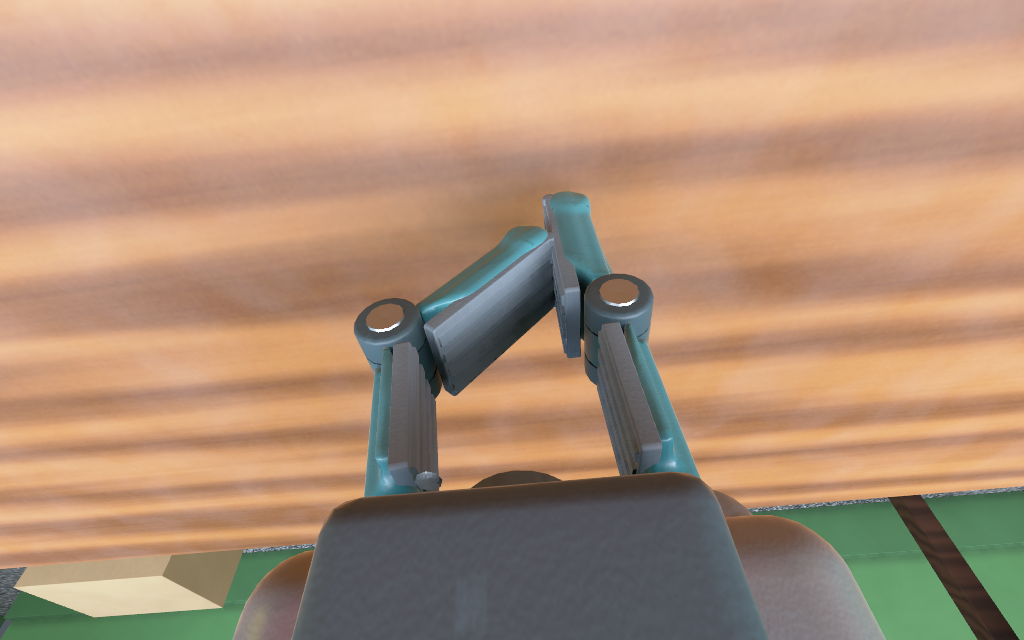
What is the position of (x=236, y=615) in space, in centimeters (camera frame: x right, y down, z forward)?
(-130.5, 140.0, 221.9)

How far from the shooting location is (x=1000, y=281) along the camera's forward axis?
203 mm

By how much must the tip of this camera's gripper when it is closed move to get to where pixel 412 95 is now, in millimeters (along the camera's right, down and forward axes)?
(-32, -51, 7)

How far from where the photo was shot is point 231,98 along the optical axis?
141 mm

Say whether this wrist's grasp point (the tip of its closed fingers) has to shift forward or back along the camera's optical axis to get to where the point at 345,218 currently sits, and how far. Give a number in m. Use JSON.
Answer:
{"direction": "forward", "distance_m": 0.035}

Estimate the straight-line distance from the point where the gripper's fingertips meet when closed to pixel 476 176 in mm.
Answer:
44

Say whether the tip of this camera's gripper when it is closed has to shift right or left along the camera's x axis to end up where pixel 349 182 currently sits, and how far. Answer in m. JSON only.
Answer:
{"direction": "left", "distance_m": 0.058}

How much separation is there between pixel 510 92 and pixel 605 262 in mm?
67

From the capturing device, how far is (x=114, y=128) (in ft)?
0.479

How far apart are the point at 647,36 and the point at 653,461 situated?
118 millimetres

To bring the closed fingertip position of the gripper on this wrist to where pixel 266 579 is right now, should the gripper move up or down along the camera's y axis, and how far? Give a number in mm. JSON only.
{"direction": "down", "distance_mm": 48}

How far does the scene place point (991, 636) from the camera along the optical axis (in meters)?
1.200

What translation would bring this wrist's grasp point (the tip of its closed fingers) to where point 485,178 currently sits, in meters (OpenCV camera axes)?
(-0.011, -0.032, 0.026)

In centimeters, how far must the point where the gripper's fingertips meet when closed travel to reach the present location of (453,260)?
5.6

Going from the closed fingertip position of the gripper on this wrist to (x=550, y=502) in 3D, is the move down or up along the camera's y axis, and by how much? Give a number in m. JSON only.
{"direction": "down", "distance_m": 0.031}

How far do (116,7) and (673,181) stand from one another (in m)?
0.170

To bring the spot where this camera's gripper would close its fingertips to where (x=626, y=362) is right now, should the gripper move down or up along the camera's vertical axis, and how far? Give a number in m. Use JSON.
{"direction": "down", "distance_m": 0.025}

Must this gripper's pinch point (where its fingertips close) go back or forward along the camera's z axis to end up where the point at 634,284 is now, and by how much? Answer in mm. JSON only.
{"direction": "back", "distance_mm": 33}

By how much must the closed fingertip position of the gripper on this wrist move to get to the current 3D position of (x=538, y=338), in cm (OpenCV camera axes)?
(1.0, 2.6, 8.3)

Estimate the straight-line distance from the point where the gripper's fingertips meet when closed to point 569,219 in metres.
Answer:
0.020
